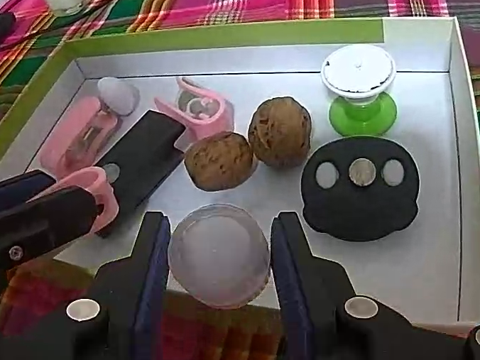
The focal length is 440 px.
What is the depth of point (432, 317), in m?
0.129
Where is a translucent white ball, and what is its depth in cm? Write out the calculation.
Location: (216, 253)
Opposite edges: (187, 216), (255, 296)
Size in pixels = sqrt((255 - 187)**2 + (296 - 216)**2) = 105 px
True size ~ 3.0 cm
Distance = focal length * true size / size in pixels = 440 * 3.0 / 105 = 12.6 cm
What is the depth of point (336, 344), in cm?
7.1
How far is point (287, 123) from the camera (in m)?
0.183
